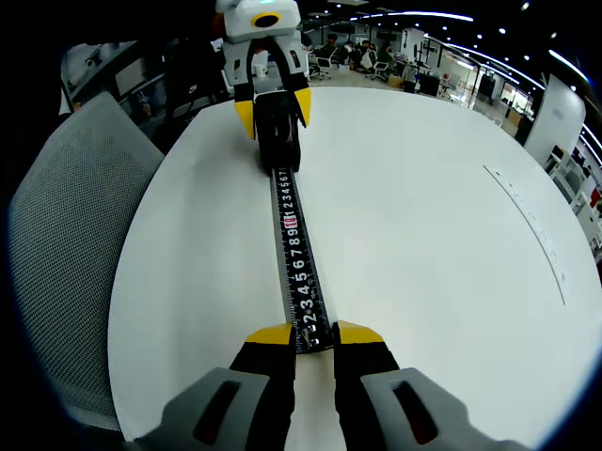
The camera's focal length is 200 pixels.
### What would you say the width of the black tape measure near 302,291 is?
0.025m.

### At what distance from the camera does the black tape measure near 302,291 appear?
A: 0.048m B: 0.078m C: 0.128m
C: 0.128m

